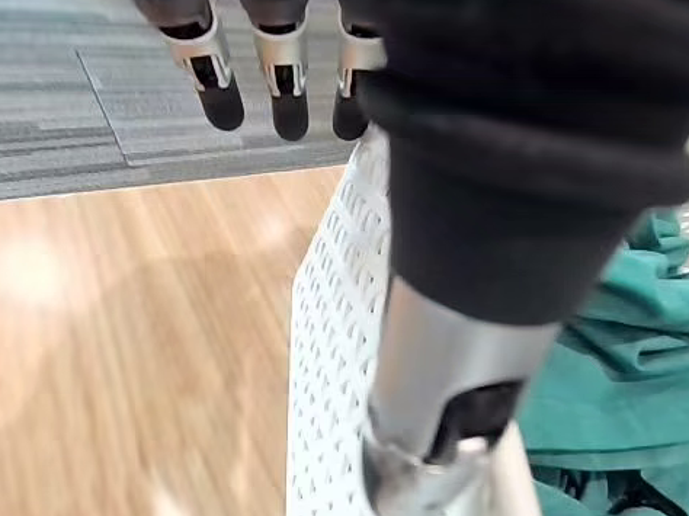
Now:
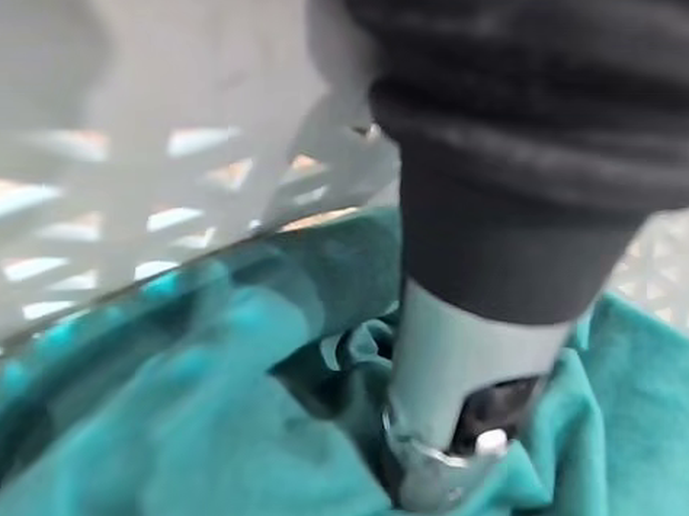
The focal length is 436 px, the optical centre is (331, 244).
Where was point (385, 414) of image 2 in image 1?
on the gripper
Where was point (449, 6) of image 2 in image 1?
on the gripper
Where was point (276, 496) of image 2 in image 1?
out of view
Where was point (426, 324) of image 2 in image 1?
on the gripper
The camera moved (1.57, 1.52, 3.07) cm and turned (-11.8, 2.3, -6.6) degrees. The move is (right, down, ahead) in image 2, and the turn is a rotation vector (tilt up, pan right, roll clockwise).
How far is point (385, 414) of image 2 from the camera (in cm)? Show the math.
Match in image 1: it moves with the camera, so can't triangulate
Depth ≈ 8.4 cm
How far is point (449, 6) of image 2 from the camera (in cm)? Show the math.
Match in image 1: it moves with the camera, so can't triangulate
Depth ≈ 4.5 cm
